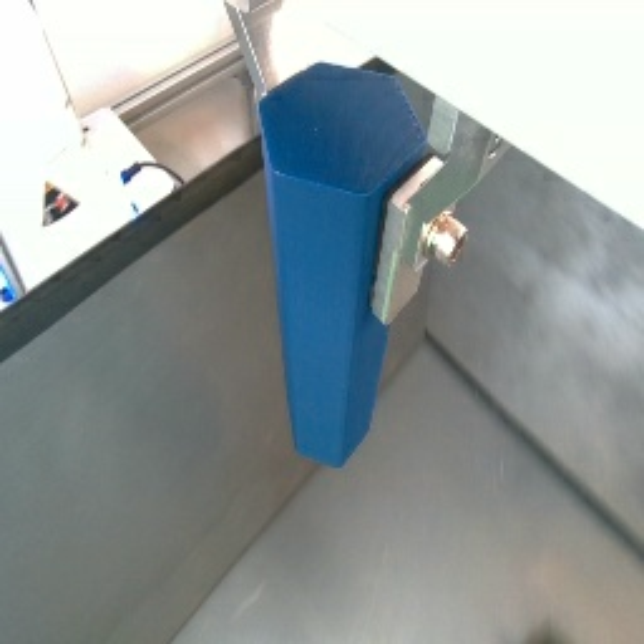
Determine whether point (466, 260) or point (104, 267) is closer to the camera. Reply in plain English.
Between point (466, 260) and point (104, 267), the one more in the foreground is point (104, 267).

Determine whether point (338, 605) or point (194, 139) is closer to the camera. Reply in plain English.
Between point (338, 605) and point (194, 139), the one more in the foreground is point (338, 605).

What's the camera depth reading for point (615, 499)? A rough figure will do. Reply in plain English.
The estimated depth of point (615, 499) from the camera is 0.37 m.

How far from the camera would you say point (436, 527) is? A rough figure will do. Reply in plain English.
The camera sees point (436, 527) at a depth of 0.37 m.

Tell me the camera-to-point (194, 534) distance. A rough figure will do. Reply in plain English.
The camera is separated from point (194, 534) by 0.32 m.

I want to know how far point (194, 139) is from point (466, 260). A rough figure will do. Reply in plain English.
The segment joining point (194, 139) and point (466, 260) has a length of 0.48 m.

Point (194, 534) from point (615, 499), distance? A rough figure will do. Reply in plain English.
The estimated distance from point (615, 499) to point (194, 534) is 0.38 m.

